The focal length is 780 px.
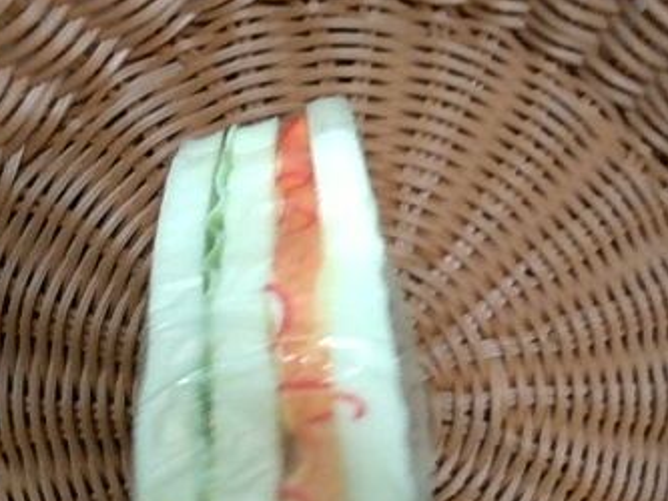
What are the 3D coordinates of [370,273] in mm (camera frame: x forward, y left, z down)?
(158, -7, 5)

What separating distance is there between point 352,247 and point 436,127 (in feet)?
0.244

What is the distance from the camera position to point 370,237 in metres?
0.164

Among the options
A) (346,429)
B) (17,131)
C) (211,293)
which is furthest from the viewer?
(17,131)

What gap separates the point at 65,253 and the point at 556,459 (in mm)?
153

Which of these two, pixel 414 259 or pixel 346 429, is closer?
pixel 346 429

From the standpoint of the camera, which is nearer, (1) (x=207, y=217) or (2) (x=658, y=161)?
(1) (x=207, y=217)

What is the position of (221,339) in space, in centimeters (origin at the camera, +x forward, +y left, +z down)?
(15.0, 2.2, 1.7)

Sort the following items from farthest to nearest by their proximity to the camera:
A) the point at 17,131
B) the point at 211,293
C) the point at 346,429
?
the point at 17,131 > the point at 211,293 > the point at 346,429

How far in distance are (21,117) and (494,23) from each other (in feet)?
0.428

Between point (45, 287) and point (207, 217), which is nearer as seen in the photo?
point (207, 217)

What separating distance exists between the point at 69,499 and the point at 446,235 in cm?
13.3

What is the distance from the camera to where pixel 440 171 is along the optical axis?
22.3 cm

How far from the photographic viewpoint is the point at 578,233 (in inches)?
8.69

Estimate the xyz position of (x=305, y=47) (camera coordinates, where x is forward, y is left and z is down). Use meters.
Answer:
(0.221, 0.008, -0.056)

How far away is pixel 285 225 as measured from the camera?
16.7cm

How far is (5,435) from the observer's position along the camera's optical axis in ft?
0.717

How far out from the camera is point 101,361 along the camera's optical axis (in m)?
0.221

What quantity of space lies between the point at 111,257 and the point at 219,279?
0.235 feet

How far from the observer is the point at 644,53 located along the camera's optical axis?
20.3 cm

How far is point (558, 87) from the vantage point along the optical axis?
0.221 meters

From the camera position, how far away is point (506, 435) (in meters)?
0.222

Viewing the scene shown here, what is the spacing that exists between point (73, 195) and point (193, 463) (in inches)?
4.41
